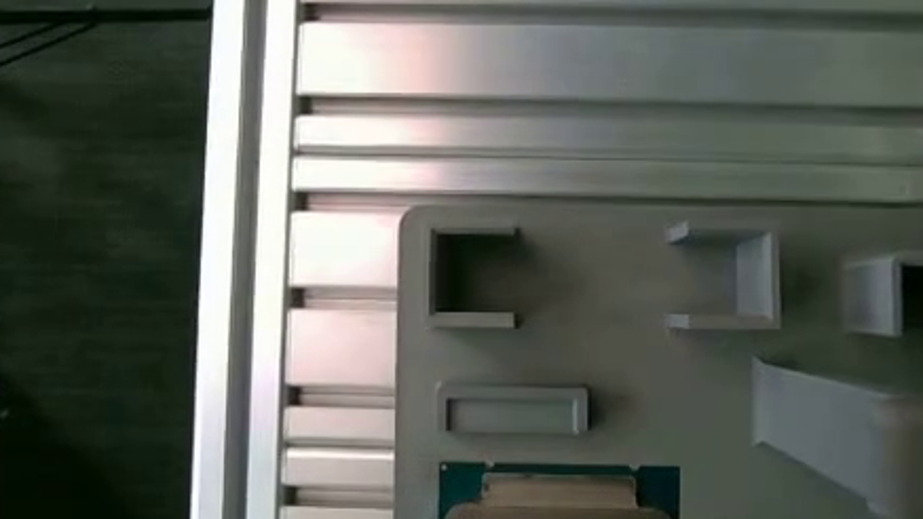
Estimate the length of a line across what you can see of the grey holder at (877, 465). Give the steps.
True size ≈ 2.7 cm
Endpoints: (870, 505), (891, 396)
Size in the image = √((891 - 870)² + (505 - 396)²) = 111 px
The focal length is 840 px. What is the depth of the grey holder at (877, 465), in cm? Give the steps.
Distance from the camera = focal length × true size / size in the image = 840 × 2.7 / 111 = 20.4 cm
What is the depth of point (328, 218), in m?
0.345
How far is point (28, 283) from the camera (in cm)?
119.3
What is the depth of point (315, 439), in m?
0.340
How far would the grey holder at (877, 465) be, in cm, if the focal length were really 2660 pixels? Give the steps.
Distance from the camera = focal length × true size / size in the image = 2660 × 2.7 / 111 = 64.7 cm
